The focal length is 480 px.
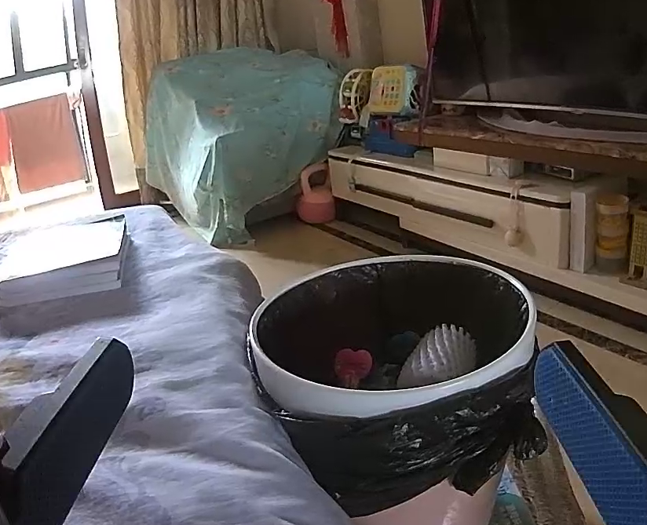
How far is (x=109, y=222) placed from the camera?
0.628 m

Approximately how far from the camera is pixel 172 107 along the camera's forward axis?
2.289m

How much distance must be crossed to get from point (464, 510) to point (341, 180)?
1793mm

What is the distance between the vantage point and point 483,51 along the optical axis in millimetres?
1447

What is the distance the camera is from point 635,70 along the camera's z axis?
3.341 feet

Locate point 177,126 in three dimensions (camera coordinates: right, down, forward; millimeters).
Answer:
(-726, -659, 2258)

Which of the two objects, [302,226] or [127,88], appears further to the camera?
[127,88]

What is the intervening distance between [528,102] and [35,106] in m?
3.691

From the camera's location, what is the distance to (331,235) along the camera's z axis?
6.587ft

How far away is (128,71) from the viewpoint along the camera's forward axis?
8.011 ft

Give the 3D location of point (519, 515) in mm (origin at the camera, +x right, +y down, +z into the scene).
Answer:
(190, 257, 406)

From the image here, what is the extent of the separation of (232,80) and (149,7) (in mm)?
838

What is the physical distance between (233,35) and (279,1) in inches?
14.99

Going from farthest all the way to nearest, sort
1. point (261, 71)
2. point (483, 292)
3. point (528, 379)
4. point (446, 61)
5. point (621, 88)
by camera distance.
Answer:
point (261, 71) > point (446, 61) > point (621, 88) > point (483, 292) > point (528, 379)

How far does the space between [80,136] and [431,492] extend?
4.042 m

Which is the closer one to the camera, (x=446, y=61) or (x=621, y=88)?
(x=621, y=88)

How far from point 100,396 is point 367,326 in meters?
0.351

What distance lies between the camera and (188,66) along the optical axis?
238.8 centimetres

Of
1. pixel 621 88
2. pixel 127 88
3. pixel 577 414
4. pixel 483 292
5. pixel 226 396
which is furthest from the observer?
pixel 127 88

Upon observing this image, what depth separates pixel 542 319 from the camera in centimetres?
119.9

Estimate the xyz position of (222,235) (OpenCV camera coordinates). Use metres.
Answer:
(-0.429, -0.112, 2.034)

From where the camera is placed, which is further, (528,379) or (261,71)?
(261,71)

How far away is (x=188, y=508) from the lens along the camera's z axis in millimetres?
219
